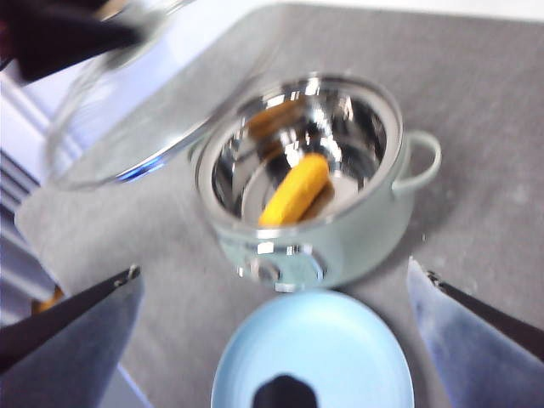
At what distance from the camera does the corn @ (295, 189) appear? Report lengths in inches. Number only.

17.8

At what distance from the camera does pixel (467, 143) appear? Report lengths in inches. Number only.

20.5

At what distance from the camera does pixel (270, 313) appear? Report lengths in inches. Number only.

17.3

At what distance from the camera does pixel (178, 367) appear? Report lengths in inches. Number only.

17.8

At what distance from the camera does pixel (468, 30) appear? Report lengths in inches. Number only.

26.2

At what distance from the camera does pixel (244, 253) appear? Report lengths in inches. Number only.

15.7

